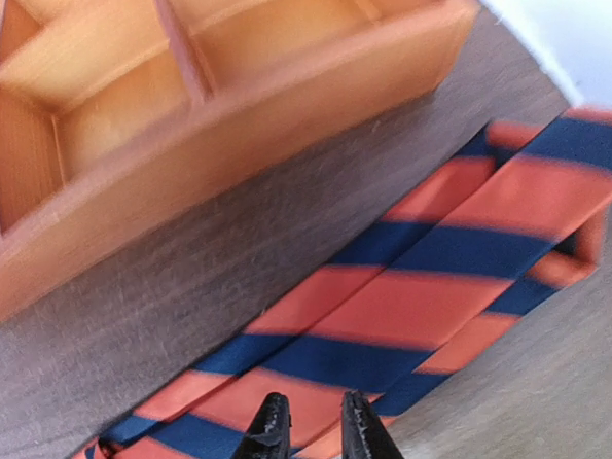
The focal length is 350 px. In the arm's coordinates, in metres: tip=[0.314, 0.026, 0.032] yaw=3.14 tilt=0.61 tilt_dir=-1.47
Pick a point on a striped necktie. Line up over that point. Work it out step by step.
Striped necktie: pixel (502, 230)
Going straight down, the gripper lands at: (319, 385)
Offset right in the image ≈ 0.068 m
Offset up in the image ≈ 0.053 m
Image right, in the arm's axes = (cos(yaw), sin(yaw)) = (cos(3.14), sin(3.14)) = (-1.000, 0.002)
Image up, in the arm's axes = (-sin(yaw), cos(yaw)) = (-0.002, -1.000)
Move = offset right · image right + offset up · image up = 0.068 · (-1.000, 0.002) + 0.053 · (-0.002, -1.000) = (-0.068, -0.053) m
Target = tip + move = (0.314, 0.026) + (-0.068, -0.053) = (0.246, -0.027) m
Distance to move = √((-0.068)² + (-0.053)²) = 0.086 m
Lined up before the move (within 0.02 m)? 0.086 ≥ 0.02, so no
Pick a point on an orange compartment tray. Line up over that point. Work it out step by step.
Orange compartment tray: pixel (136, 94)
Going straight down, the gripper lands at: (319, 385)
Offset right in the image ≈ -0.083 m
Offset up in the image ≈ 0.124 m
Image right, in the arm's axes = (cos(yaw), sin(yaw)) = (cos(3.14), sin(3.14)) = (-1.000, 0.002)
Image up, in the arm's axes = (-sin(yaw), cos(yaw)) = (-0.002, -1.000)
Move = offset right · image right + offset up · image up = -0.083 · (-1.000, 0.002) + 0.124 · (-0.002, -1.000) = (0.083, -0.124) m
Target = tip + move = (0.314, 0.026) + (0.083, -0.124) = (0.397, -0.098) m
Distance to move = √(0.083² + (-0.124)²) = 0.149 m
Lined up before the move (within 0.02 m)? 0.149 ≥ 0.02, so no
